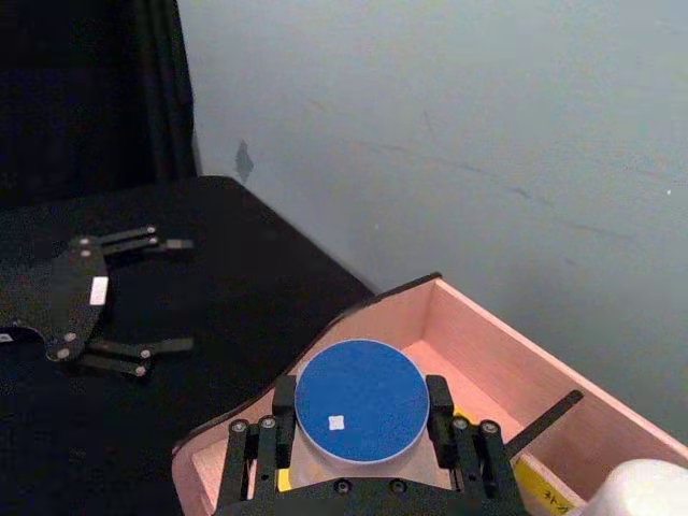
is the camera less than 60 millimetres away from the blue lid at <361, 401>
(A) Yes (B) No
(B)

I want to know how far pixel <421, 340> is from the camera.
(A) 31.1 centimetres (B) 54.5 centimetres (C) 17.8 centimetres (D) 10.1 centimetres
(A)

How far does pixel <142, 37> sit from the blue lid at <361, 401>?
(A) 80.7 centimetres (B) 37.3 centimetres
(A)

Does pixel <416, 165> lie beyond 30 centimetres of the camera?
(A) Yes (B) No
(A)

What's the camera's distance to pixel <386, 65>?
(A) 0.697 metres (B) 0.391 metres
(B)

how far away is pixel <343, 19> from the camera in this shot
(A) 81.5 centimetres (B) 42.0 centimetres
(B)

